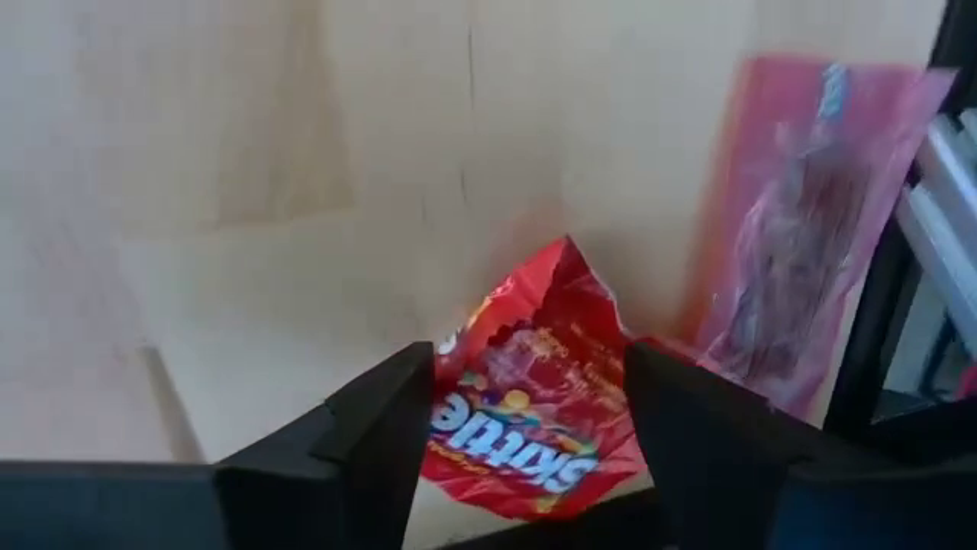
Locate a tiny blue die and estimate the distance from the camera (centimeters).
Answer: Not visible.
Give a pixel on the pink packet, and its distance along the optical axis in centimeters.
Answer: (x=794, y=229), 12.9 centimeters
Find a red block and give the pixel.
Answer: No red block in view.
